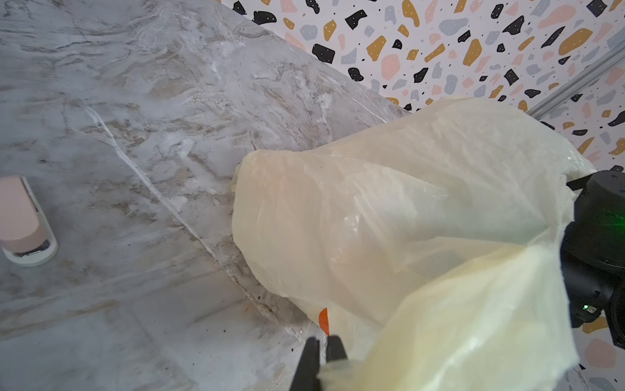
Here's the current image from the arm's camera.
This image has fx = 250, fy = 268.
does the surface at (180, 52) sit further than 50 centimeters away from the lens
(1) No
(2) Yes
1
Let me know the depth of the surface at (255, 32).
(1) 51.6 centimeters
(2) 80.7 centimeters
1
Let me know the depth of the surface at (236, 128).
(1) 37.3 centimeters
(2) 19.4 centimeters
1
